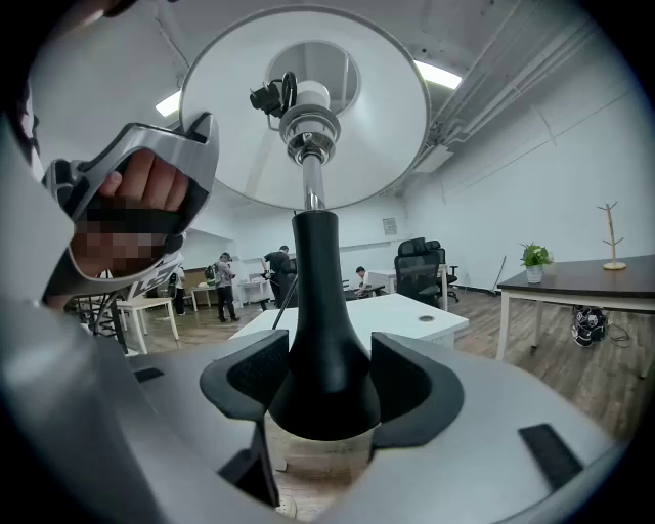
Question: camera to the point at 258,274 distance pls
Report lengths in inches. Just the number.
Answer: 182.4

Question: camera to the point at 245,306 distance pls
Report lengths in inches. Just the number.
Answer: 174.1

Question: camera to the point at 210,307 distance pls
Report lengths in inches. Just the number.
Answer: 173.2

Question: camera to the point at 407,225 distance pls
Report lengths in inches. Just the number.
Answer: 191.5

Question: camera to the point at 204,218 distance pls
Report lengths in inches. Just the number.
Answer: 136.6

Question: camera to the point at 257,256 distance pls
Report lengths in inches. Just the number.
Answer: 182.7

